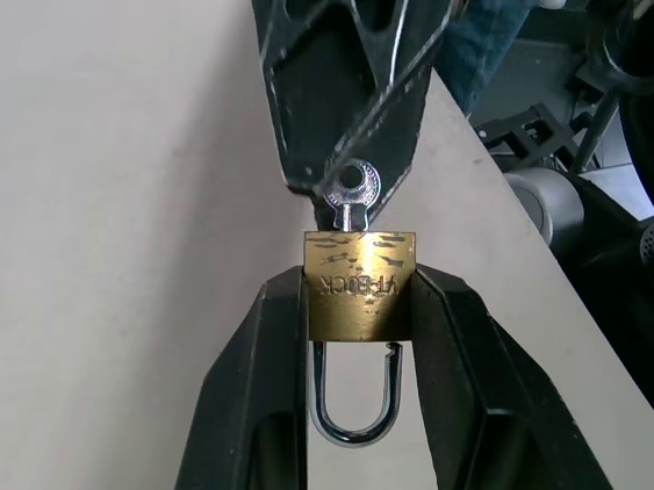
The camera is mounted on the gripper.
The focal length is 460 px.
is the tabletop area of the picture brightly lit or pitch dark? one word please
bright

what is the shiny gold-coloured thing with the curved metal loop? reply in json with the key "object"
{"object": "padlock"}

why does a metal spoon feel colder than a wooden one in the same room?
metal conducts heat away from your hand faster than wood does.

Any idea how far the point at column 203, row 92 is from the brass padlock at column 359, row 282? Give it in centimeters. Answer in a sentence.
The straight-line distance between the point at column 203, row 92 and the brass padlock at column 359, row 282 is 17.8 centimeters.

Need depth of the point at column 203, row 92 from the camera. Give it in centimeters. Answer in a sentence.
The z-distance from the camera to the point at column 203, row 92 is 23.3 centimeters.

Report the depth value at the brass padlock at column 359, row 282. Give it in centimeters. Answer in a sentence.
The brass padlock at column 359, row 282 is at a depth of 9.3 centimeters.

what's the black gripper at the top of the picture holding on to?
a small silver key

